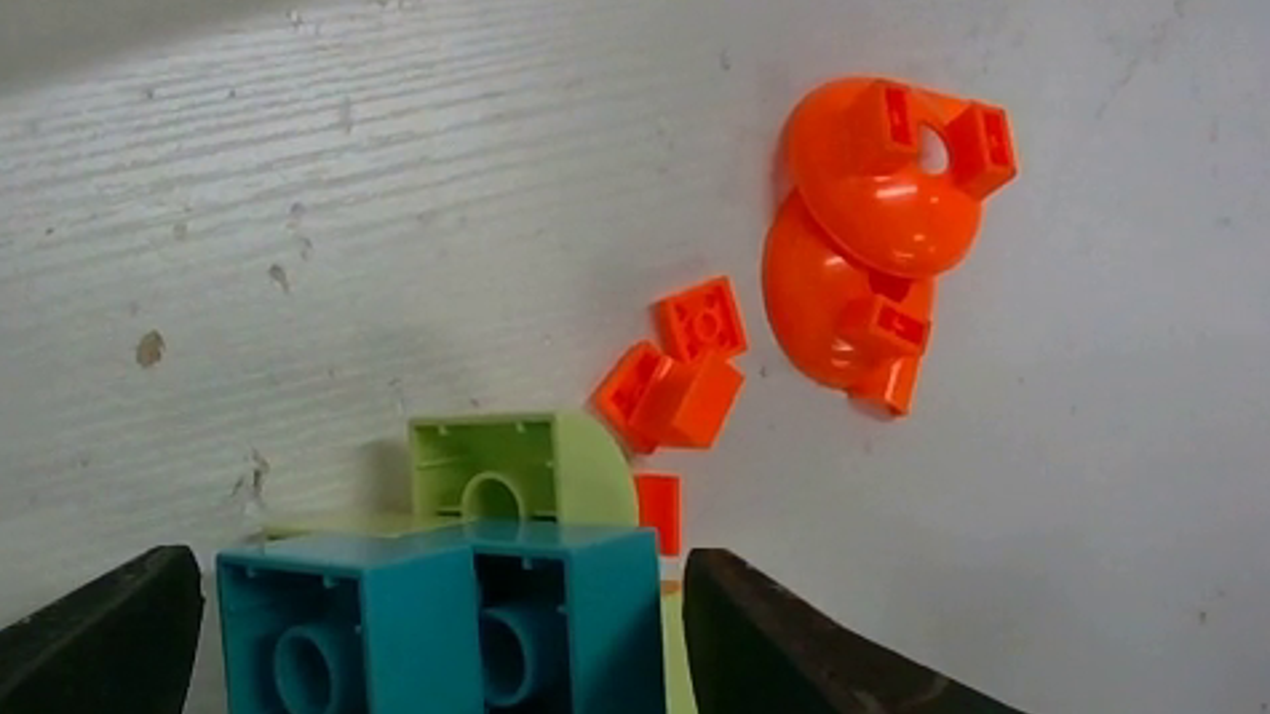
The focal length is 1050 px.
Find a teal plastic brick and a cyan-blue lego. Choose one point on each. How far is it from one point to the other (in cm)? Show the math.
Teal plastic brick: at (348, 629), depth ≈ 13.2 cm
Cyan-blue lego: at (410, 667), depth ≈ 12.7 cm
Gap in the image plane ≈ 0.9 cm
Depth gap = 13.2 - 12.7 = 0.5 cm
Straight-line distance = √(gap in the image plane² + depth gap²) = √(0.9² + 0.5²) = 1.0 cm
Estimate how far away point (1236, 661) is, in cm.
29.9
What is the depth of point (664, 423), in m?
0.190
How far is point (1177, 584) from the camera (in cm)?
28.5
